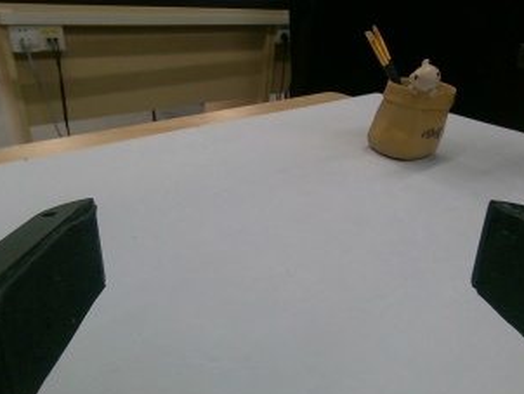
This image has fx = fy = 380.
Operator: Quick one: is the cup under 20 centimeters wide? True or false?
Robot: True.
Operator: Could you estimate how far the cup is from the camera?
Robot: 40.3 centimeters.
